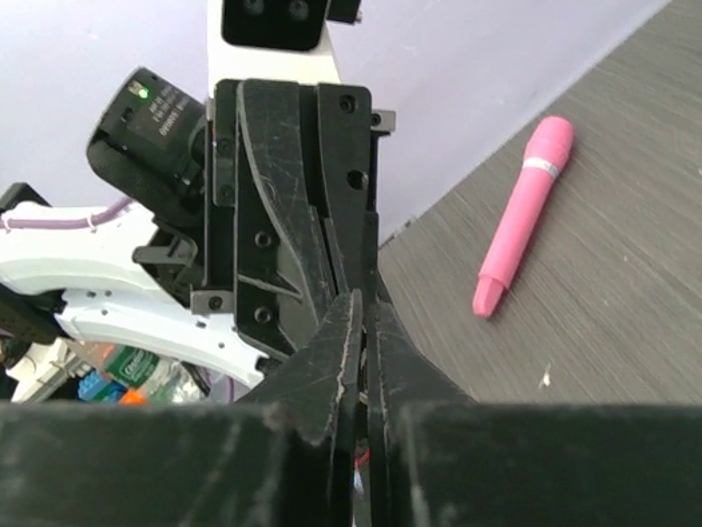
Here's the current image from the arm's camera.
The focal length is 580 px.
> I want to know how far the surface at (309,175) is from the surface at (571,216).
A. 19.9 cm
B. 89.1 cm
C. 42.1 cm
C
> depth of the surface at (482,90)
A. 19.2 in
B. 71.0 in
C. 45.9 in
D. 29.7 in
D
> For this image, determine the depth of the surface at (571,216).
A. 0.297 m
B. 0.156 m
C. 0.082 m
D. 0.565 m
D
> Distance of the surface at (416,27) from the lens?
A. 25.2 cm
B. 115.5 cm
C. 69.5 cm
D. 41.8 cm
C
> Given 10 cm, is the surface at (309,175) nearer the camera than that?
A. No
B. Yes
A
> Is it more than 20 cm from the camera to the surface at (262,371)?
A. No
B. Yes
B
